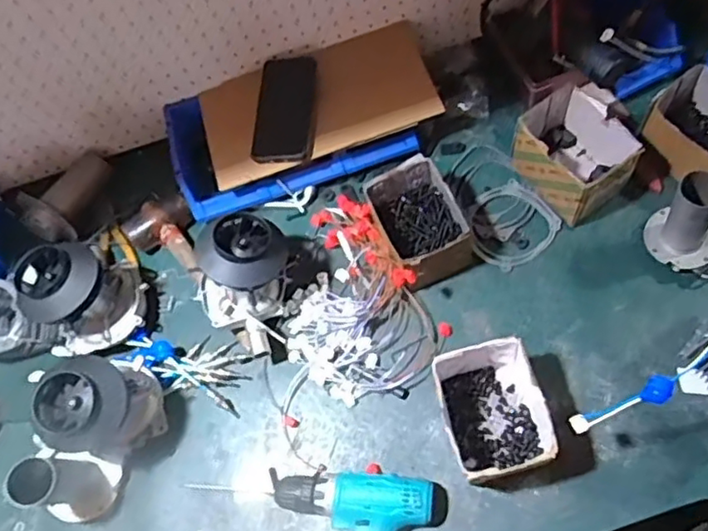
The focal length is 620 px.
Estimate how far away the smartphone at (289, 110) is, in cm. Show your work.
Edge pixels: (289, 56), (281, 165)
Physical size across the view ≈ 15.5 cm
Size in the image = √((289 - 281)² + (165 - 56)²) = 109 px
Distance = focal length · physical size / size in the image = 620 · 15.5 / 109 = 88.2 cm
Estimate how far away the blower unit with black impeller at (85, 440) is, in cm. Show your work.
Edge pixels: (112, 359), (64, 523)
Physical size across the view ≈ 20.5 cm
Size in the image = √((112 - 64)² + (523 - 359)²) = 171 px
Distance = focal length · physical size / size in the image = 620 · 20.5 / 171 = 74.3 cm
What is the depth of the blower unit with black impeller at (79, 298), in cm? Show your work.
Edge pixels: (14, 296), (146, 296)
Physical size across the view ≈ 17.0 cm
Size in the image = 146 - 14 = 132 px
Distance = focal length · physical size / size in the image = 620 · 17.0 / 132 = 79.8 cm
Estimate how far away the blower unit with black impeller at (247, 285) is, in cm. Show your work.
Edge pixels: (255, 213), (255, 355)
Physical size across the view ≈ 18.4 cm
Size in the image = 355 - 213 = 142 px
Distance = focal length · physical size / size in the image = 620 · 18.4 / 142 = 80.3 cm
